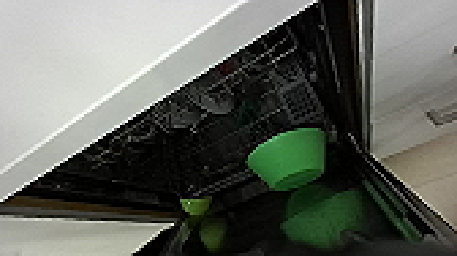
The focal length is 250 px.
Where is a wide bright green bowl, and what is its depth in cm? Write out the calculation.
Location: (286, 159)
Opposite edges: (258, 173), (326, 145)
Span in the image = √((326 − 258)² + (173 − 145)²) = 74 px
True span ≈ 17.2 cm
Distance = focal length × true span / span in the image = 250 × 17.2 / 74 = 58.1 cm
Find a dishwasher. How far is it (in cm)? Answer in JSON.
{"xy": [286, 85], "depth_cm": 65.2}
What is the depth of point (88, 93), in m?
0.187
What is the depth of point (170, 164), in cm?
91.8
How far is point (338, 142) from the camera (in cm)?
68.4
